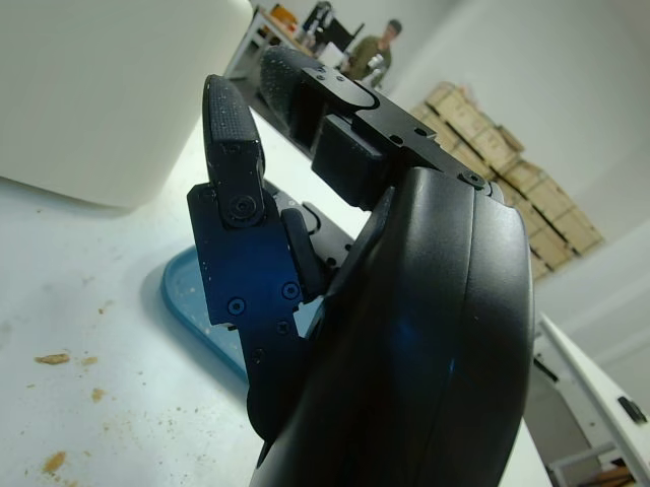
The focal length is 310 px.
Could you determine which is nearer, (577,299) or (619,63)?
(619,63)

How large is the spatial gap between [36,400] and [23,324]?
0.04 metres

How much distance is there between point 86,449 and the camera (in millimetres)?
124

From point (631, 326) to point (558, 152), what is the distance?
4.920 feet

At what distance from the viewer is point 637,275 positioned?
238.1 cm

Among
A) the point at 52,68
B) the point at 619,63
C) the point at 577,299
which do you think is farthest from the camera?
the point at 577,299

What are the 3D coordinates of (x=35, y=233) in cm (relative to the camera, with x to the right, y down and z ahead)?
(-15.3, -0.3, 16.4)

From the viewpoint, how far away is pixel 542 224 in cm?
249.5

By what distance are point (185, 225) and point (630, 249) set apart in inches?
135.67

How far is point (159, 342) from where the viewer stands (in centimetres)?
17.1

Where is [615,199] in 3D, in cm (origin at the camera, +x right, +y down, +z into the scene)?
(250.0, -33.8, 250.1)

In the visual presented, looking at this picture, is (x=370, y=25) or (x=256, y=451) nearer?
(x=256, y=451)

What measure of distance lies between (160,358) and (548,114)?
3157 millimetres

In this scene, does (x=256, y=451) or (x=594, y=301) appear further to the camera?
(x=594, y=301)

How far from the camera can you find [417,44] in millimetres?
2375

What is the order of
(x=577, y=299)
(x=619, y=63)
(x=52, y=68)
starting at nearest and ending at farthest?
(x=52, y=68), (x=619, y=63), (x=577, y=299)

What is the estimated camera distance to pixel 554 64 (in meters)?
2.30

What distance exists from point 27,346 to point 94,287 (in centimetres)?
4.1

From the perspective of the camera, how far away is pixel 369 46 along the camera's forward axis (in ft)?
7.47

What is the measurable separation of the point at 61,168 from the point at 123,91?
62mm

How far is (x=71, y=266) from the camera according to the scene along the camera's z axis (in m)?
0.17

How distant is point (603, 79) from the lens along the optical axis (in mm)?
2282

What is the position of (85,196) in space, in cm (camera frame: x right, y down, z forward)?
(-14.9, -2.8, 19.6)
